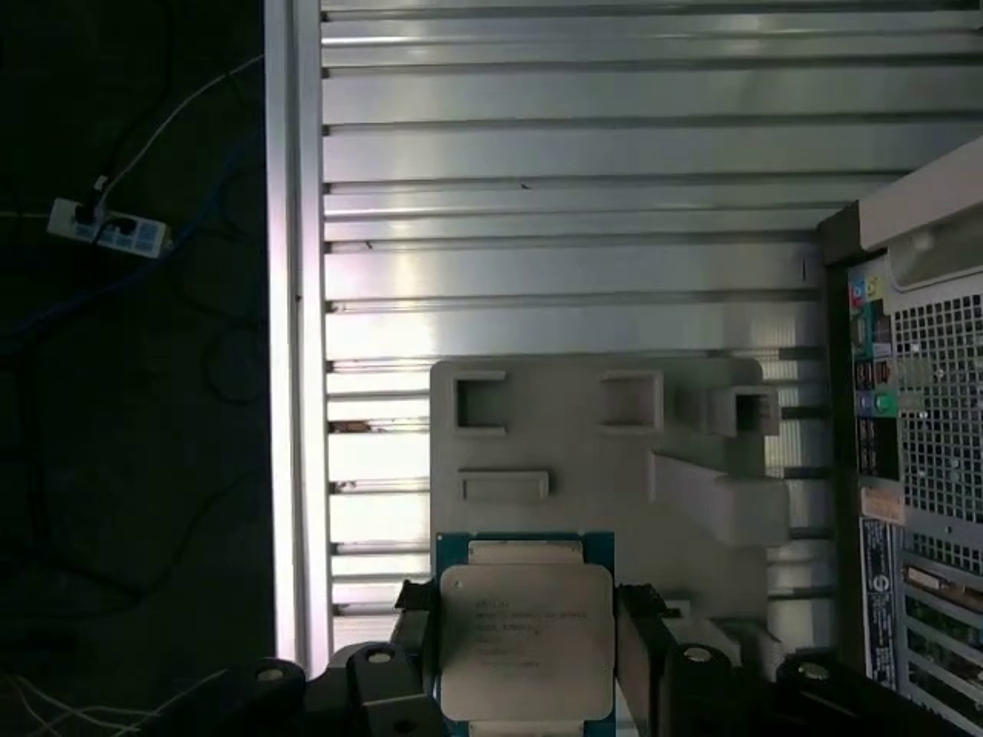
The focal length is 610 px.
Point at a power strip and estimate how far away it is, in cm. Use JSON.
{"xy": [108, 229], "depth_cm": 120.6}
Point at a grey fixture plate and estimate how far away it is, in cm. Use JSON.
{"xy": [599, 446], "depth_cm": 39.4}
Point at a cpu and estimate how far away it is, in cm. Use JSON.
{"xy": [526, 633], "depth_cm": 14.2}
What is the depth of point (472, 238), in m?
0.406
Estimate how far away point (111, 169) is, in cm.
122.8
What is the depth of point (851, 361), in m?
0.384
